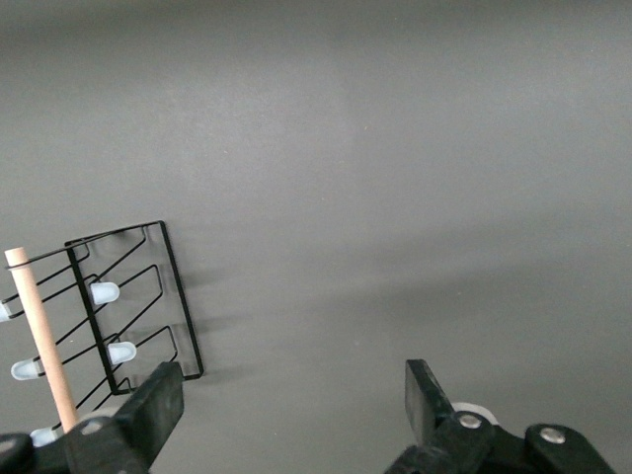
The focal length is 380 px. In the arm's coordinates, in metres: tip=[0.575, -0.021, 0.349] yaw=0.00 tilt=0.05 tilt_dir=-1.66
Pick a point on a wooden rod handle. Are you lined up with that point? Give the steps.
Wooden rod handle: at (16, 256)
Where the gripper would land: (312, 251)
Offset right in the image ≈ -0.241 m
Offset up in the image ≈ 0.034 m
Image right, in the arm's axes = (cos(yaw), sin(yaw)) = (cos(0.00), sin(0.00)) = (1.000, 0.000)
Image up, in the arm's axes = (-sin(yaw), cos(yaw)) = (0.000, 1.000)
Move = offset right × image right + offset up × image up = -0.241 × (1.000, 0.000) + 0.034 × (0.000, 1.000) = (-0.241, 0.034) m
Target = tip + move = (0.575, -0.021) + (-0.241, 0.034) = (0.334, 0.013) m
Distance to move = √((-0.241)² + 0.034²) = 0.243 m
Lined up (within 0.02 m)? 0.243 ≥ 0.02, so no
